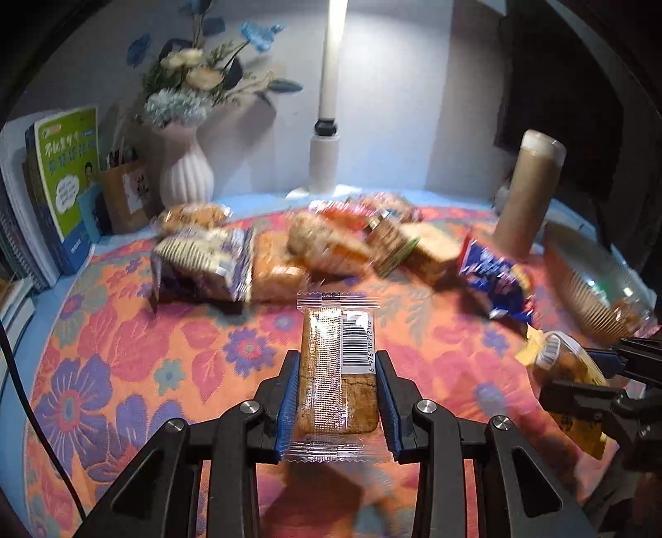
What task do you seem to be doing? I seem to be picking up and moving packaged snacks on a table.
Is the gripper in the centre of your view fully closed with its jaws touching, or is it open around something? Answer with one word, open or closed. Open
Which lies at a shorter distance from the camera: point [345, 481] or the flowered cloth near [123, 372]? point [345, 481]
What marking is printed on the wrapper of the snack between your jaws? The wrapper has a black-and-white barcode printed on it.
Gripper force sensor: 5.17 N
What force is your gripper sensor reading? 5.17 N
